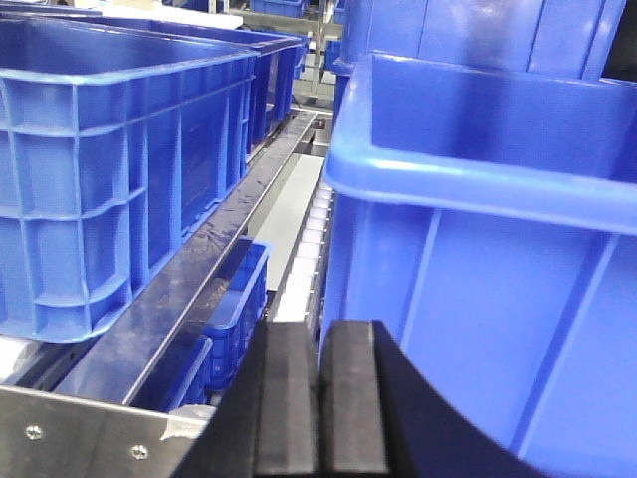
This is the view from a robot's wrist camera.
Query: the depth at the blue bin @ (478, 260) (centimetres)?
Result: 20.9 centimetres
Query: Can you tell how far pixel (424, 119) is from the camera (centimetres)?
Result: 62.2 centimetres
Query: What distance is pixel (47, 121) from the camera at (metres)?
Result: 0.256 metres
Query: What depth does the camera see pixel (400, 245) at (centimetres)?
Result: 21.1 centimetres
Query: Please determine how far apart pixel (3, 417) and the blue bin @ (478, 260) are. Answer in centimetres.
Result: 25.8 centimetres
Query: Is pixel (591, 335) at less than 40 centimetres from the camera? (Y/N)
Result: Y
